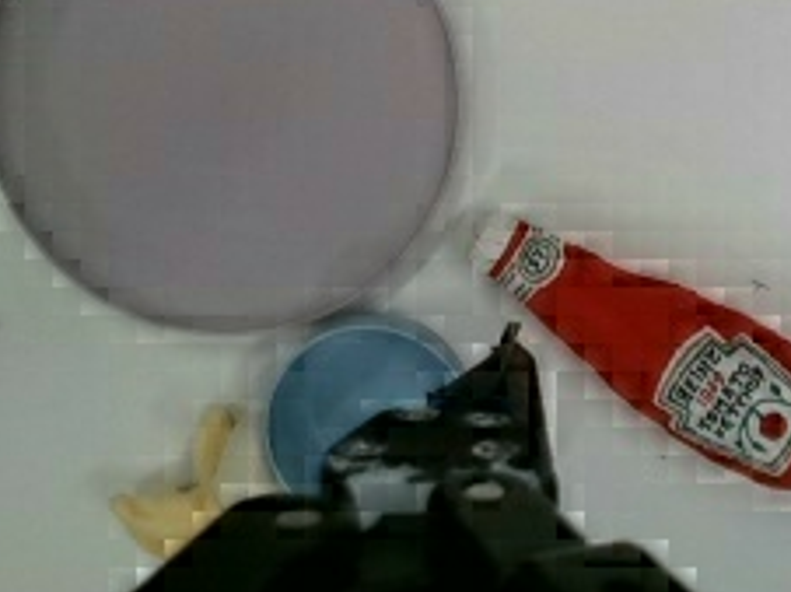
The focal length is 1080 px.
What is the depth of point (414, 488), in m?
0.12
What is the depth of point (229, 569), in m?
0.09
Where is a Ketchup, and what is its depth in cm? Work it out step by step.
Location: (670, 359)
Edge pixels: (638, 407), (702, 299)
Size in pixels = √((702 − 638)² + (407 − 299)²) = 126 px
Physical size ≈ 6.4 cm
Distance from the camera = focal length × physical size / size in pixels = 1080 × 6.4 / 126 = 54.9 cm
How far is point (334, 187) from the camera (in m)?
0.54
